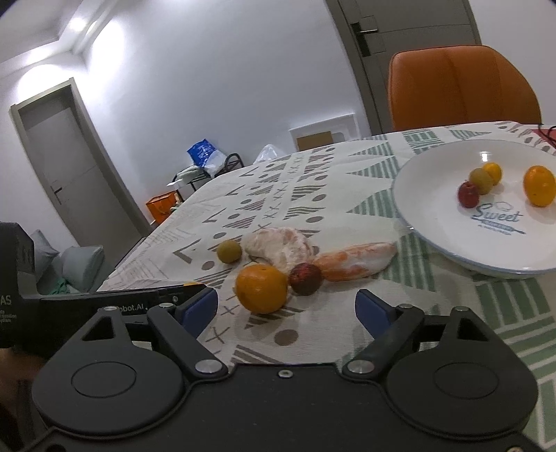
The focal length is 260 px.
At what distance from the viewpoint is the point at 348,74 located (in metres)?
1.35

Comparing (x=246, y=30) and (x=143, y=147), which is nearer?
(x=246, y=30)

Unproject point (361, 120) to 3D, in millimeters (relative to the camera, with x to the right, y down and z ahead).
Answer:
(484, -695, 1504)

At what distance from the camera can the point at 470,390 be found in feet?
0.13

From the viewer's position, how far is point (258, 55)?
1.42 meters

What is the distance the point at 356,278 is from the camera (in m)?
0.19

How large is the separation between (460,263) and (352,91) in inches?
62.11

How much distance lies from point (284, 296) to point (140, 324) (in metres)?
0.13

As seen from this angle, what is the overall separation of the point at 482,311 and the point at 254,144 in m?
1.89

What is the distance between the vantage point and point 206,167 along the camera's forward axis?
5.935ft

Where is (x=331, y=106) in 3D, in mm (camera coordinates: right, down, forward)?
(293, -792, 1514)

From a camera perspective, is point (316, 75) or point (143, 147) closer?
point (316, 75)

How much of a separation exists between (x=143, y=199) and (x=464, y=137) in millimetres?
2891

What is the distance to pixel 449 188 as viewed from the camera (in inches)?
8.86

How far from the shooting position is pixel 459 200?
0.20m

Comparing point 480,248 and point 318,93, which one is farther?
point 318,93

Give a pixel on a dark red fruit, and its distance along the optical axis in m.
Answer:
[306, 274], 0.196 m

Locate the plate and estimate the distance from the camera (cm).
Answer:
(434, 223), 19.9 cm

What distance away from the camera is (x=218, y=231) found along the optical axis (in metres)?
0.34
